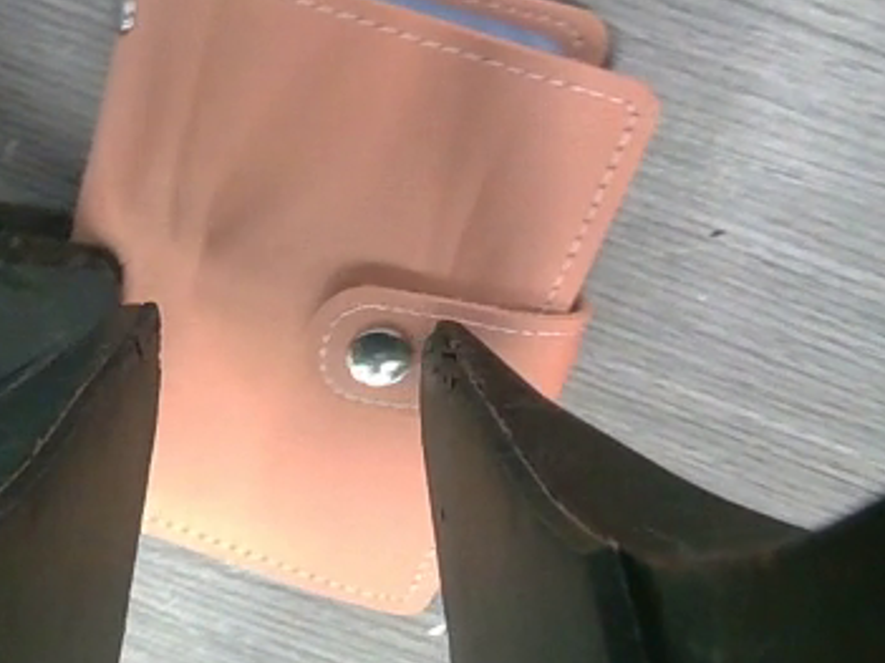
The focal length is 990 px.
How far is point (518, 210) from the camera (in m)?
0.142
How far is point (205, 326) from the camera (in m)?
0.159
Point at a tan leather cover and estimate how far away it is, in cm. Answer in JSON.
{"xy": [331, 160], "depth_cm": 14.5}
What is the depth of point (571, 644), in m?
0.069
